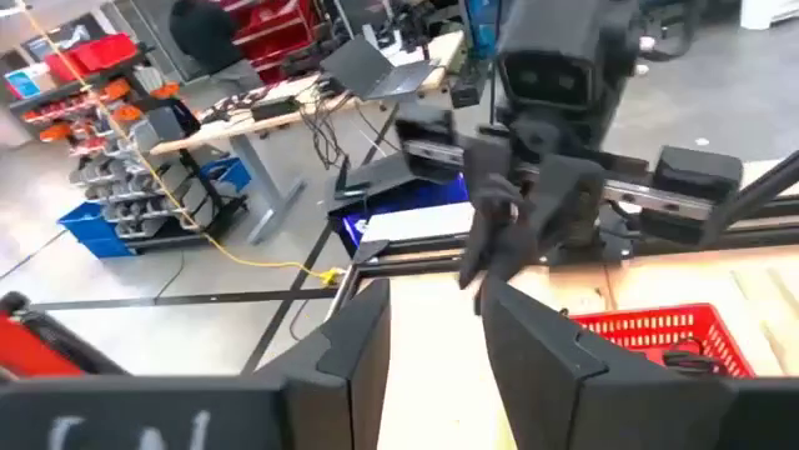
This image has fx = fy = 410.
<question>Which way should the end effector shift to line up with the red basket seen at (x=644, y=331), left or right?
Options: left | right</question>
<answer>right</answer>
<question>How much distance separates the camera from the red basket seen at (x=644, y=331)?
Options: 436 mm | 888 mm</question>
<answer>436 mm</answer>
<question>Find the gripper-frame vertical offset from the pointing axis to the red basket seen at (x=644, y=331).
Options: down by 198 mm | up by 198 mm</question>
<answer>down by 198 mm</answer>
